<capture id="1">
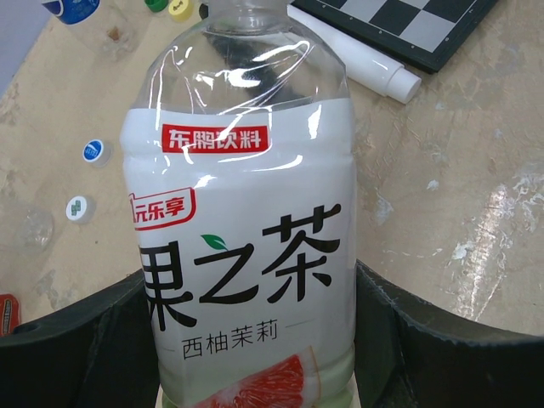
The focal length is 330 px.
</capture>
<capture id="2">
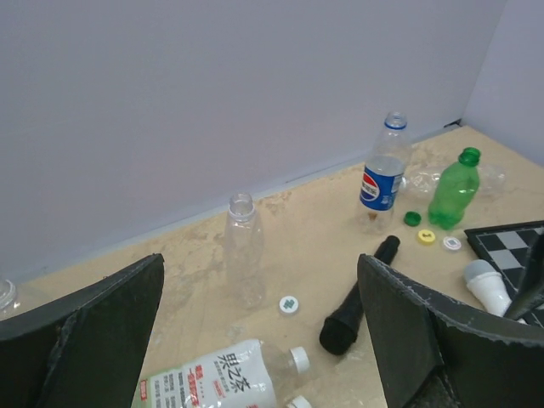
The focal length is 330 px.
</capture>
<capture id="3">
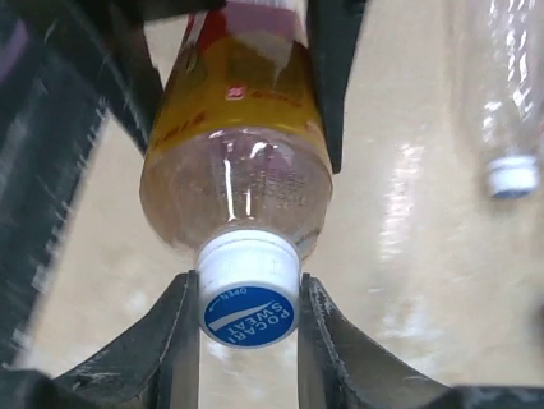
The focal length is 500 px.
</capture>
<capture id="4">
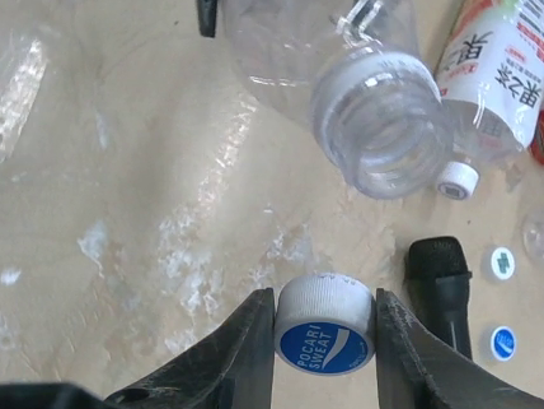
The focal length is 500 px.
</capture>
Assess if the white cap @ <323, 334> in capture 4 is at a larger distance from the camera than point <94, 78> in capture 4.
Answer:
nope
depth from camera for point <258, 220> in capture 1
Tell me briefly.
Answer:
8.7 centimetres, roughly.
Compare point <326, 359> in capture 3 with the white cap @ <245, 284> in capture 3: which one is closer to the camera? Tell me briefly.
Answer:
Point <326, 359> in capture 3 is the nearer one.
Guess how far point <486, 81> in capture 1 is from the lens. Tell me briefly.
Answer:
It's about 29.7 centimetres away.
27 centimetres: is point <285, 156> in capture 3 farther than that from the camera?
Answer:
nope
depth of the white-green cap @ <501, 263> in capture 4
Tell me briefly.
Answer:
41.7 centimetres, roughly.
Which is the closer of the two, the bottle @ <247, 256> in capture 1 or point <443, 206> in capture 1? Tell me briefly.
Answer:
The bottle @ <247, 256> in capture 1 is closer.
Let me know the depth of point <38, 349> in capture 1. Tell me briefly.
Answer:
Estimated at 5.9 centimetres.
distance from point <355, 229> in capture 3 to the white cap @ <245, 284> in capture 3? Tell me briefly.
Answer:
Estimated: 25.3 centimetres.
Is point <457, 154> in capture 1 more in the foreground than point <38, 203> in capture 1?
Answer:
yep
